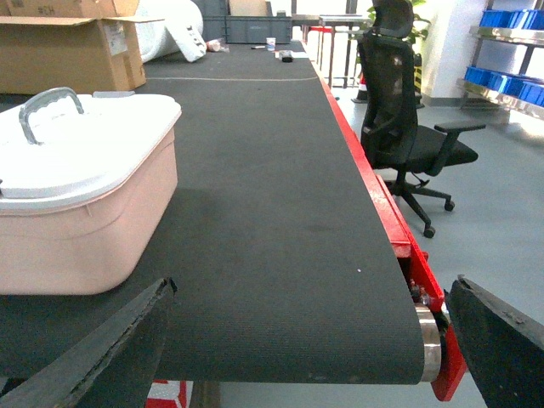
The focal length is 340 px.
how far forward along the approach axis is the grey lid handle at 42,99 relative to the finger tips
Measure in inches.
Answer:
13
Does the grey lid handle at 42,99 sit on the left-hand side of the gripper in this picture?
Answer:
yep
